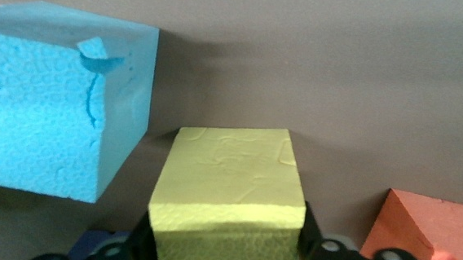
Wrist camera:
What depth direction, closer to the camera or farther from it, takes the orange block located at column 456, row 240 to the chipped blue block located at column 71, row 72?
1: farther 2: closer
2

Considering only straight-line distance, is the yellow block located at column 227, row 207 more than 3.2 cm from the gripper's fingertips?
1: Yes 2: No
1

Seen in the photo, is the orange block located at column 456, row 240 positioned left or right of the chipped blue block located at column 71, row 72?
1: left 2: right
2

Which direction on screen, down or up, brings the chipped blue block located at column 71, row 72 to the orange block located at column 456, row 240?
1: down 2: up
1

